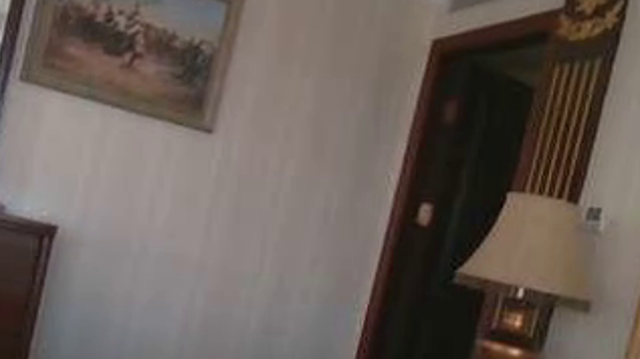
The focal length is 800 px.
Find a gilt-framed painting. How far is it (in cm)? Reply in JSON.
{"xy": [132, 31], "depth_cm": 317.8}
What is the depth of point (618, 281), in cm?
249.3
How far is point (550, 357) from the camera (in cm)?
269.3
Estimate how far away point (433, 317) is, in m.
3.734
